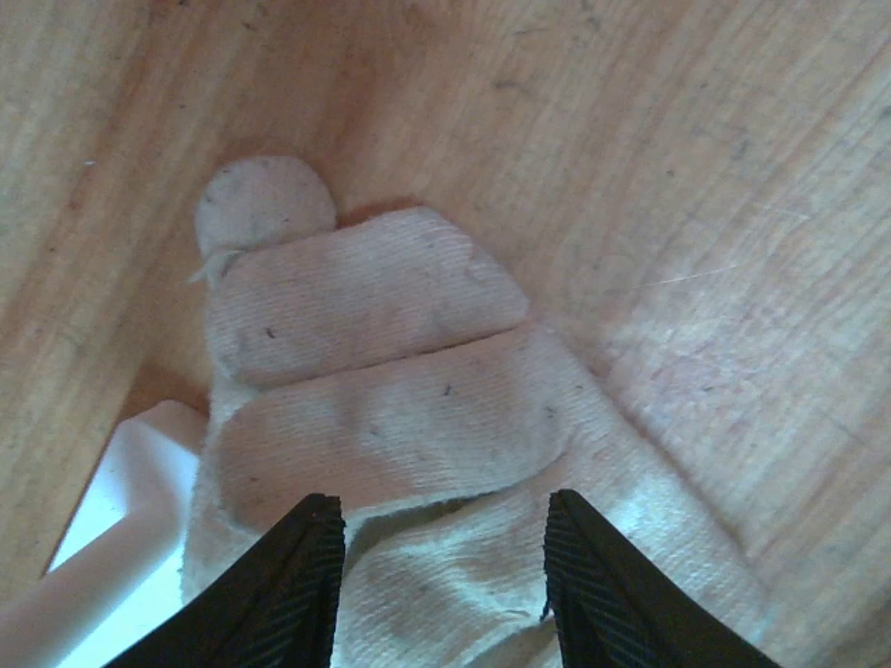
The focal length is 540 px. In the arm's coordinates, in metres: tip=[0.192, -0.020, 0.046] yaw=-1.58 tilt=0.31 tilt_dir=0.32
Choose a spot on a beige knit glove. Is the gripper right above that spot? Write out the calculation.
Beige knit glove: pixel (391, 379)
Where the gripper would land: (452, 489)
Gap right in the picture ~ -0.013 m
Gap up in the picture ~ 0.022 m
Picture right, in the arm's axes = (cos(yaw), sin(yaw)) = (cos(-1.58), sin(-1.58)) = (-0.009, -1.000)
Picture up, in the arm's axes = (-sin(yaw), cos(yaw)) = (1.000, -0.009)
Move = gap right * picture right + gap up * picture up = -0.013 * (-0.009, -1.000) + 0.022 * (1.000, -0.009) = (0.022, 0.013) m
Goal = tip + move = (0.192, -0.020) + (0.022, 0.013) = (0.214, -0.007) m
Distance to move = sqrt(0.022**2 + 0.013**2) = 0.026 m
Lined up (within 0.02 m)? 0.026 >= 0.02, so no
